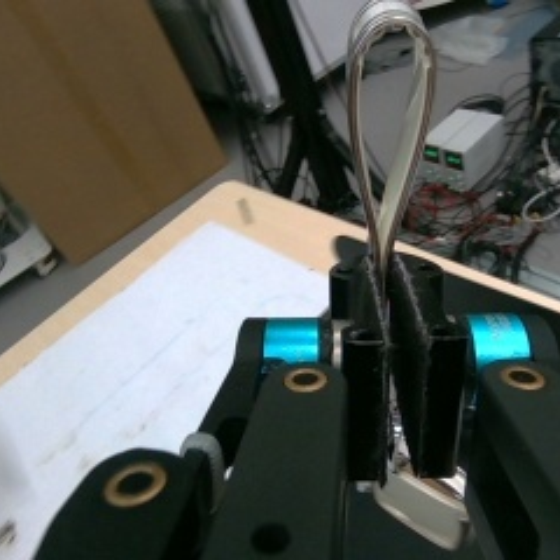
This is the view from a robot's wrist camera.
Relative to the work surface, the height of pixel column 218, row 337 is 0 millimeters.
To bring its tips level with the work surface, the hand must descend 231 millimeters.
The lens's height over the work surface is 310 millimeters.
